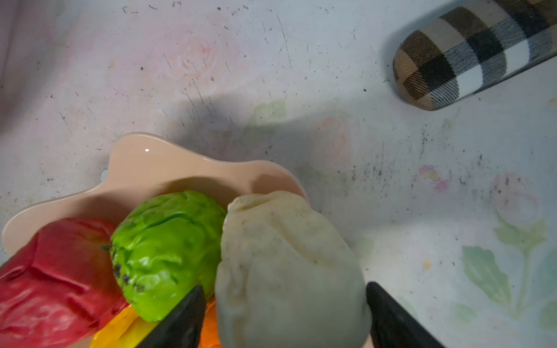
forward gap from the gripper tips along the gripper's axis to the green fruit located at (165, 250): 0.5in
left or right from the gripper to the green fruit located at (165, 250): left
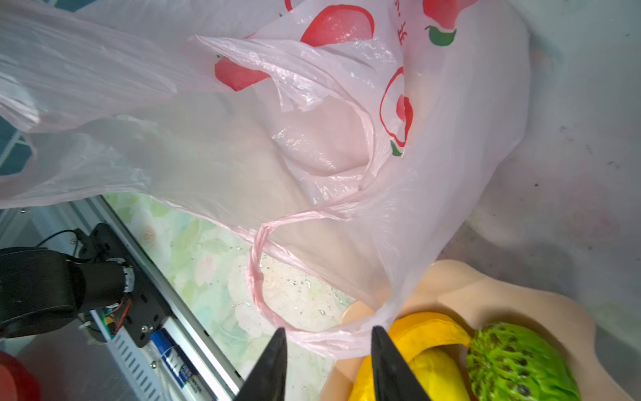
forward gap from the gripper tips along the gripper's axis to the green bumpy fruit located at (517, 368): 1.5in
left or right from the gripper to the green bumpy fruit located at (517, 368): right
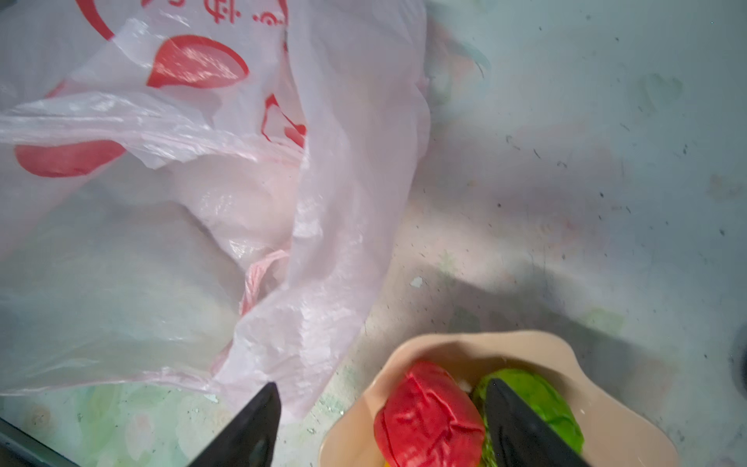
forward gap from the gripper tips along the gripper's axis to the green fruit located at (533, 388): 2.4in
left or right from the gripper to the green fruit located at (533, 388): right
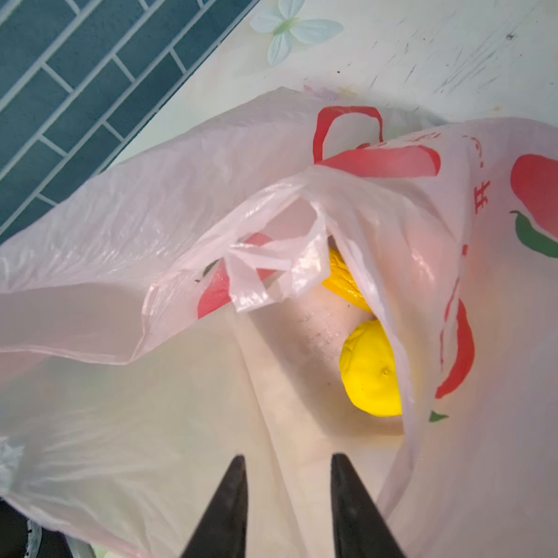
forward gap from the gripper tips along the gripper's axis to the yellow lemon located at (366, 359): 4.2in
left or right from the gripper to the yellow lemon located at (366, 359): right
